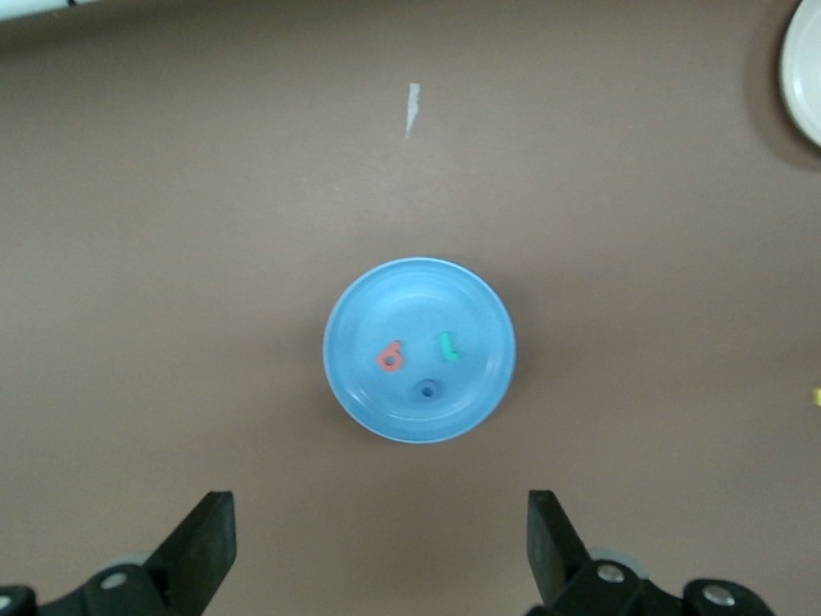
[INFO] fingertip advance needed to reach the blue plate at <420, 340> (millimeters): 369
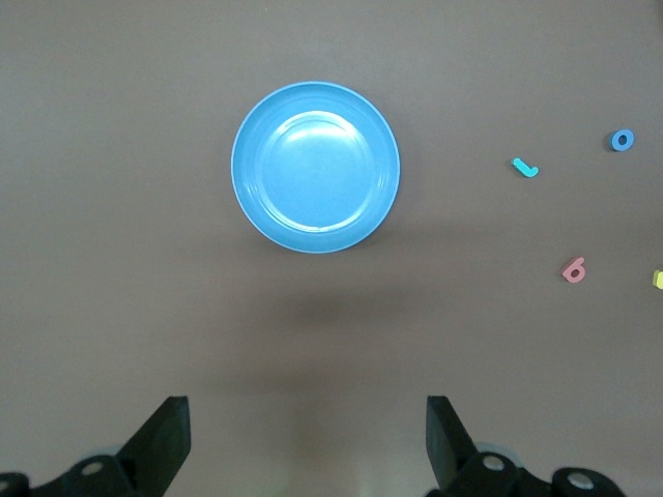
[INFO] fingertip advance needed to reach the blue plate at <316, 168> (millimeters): 333
